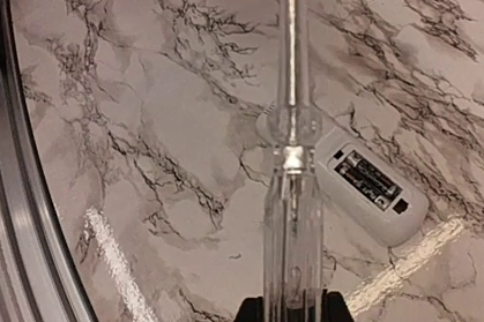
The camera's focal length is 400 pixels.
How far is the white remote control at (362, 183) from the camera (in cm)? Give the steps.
True size ≈ 4.3 cm
Endpoints: (342, 208), (381, 160)
Size in the image = √((381 − 342)² + (208 − 160)²) = 62 px
Depth = focal length × true size / size in the image = 400 × 4.3 / 62 = 27.7 cm
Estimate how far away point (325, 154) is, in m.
0.28
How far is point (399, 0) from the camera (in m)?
0.39
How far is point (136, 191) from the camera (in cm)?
28.9
